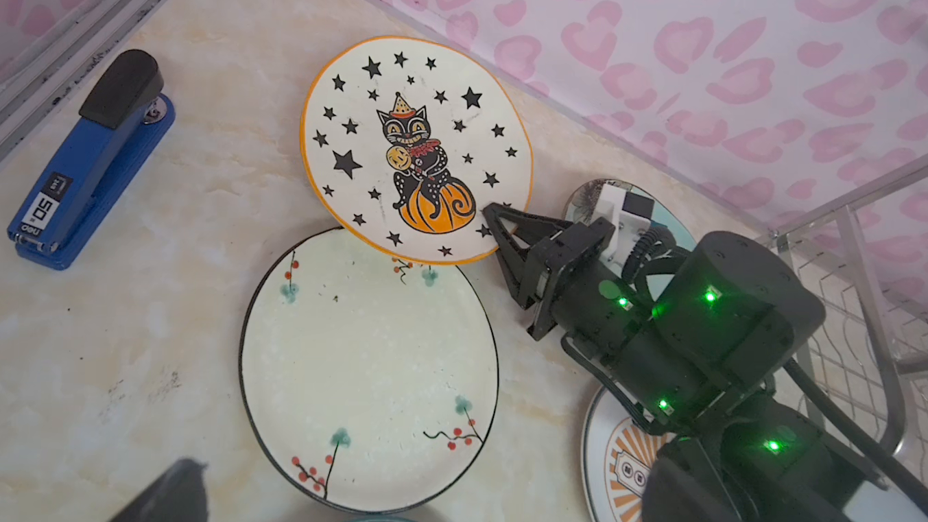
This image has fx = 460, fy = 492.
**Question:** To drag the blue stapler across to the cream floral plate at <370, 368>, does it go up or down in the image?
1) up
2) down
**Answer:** 2

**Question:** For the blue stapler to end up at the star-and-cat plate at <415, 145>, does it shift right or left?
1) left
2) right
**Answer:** 2

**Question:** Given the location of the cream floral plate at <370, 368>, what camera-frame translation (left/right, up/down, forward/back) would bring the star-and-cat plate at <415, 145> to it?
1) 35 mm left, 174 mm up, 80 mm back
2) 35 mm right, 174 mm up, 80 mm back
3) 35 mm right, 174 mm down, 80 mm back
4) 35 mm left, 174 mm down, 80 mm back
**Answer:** 4

